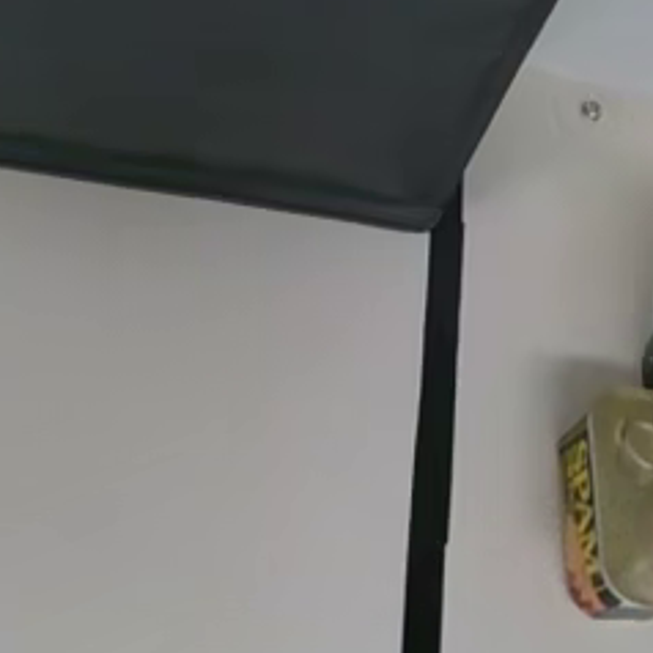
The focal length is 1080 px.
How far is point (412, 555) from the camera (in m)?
0.507
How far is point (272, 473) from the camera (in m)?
0.514
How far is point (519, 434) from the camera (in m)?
0.549
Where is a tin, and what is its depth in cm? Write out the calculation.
Location: (640, 506)
Endpoints: (631, 387), (646, 617)
Apparent span = sqrt((646 - 631)^2 + (617 - 387)^2) = 230 px
Physical span ≈ 10.4 cm
Distance from the camera = focal length * physical span / apparent span = 1080 * 10.4 / 230 = 48.8 cm
